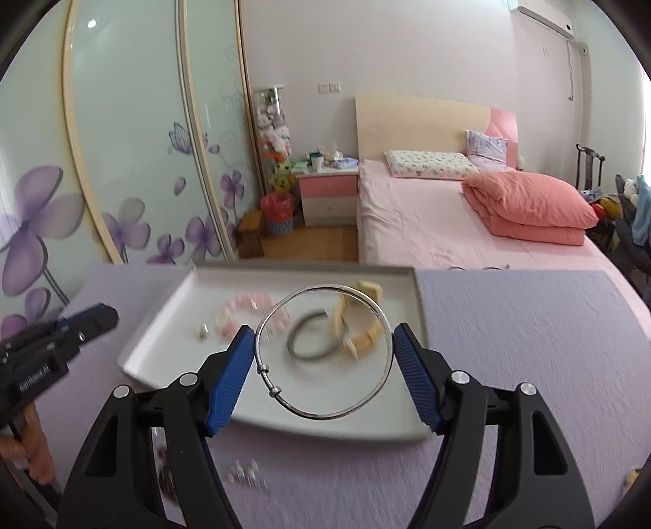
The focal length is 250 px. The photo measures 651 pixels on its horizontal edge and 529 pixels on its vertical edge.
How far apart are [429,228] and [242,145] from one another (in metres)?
1.54

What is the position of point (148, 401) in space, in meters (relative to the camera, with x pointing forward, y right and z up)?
(0.060, -0.060, -0.047)

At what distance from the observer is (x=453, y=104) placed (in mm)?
1540

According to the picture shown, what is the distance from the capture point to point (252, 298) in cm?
31.0

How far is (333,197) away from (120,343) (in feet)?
5.77

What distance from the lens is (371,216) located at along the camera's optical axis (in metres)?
1.17

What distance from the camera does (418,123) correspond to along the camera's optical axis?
5.523 feet

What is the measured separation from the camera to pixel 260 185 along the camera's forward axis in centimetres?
215.5

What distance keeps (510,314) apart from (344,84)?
2042 mm

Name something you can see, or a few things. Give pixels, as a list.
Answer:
- thin silver bangle (322, 288)

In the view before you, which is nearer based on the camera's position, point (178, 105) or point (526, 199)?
point (526, 199)

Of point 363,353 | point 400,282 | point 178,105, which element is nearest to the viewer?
point 363,353

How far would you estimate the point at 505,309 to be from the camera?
0.859 ft

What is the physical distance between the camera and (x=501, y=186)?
890mm

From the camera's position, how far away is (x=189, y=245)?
4.055 feet

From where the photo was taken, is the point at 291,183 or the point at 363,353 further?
the point at 291,183

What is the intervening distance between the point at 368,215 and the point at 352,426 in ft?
3.64

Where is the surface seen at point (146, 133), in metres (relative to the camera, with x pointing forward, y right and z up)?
(0.817, -0.817, 0.601)
